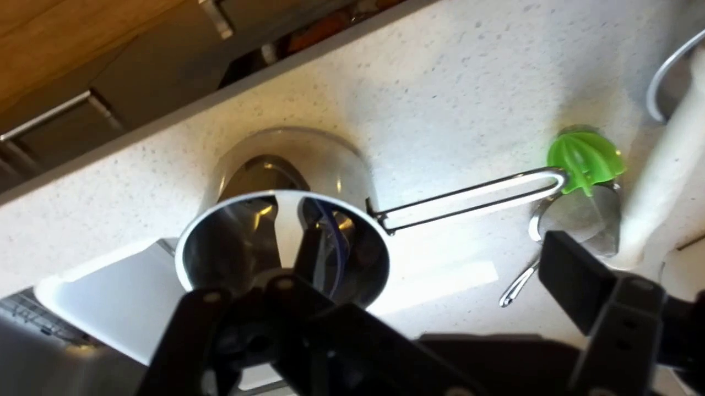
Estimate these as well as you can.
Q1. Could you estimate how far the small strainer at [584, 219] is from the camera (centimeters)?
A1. 41.4 cm

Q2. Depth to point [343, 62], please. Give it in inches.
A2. 12.6 in

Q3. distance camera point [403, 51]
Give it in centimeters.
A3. 31.9 cm

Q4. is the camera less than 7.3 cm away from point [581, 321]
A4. no

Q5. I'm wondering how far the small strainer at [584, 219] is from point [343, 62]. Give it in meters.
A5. 0.291 m

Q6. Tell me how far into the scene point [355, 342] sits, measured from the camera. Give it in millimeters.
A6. 85 mm

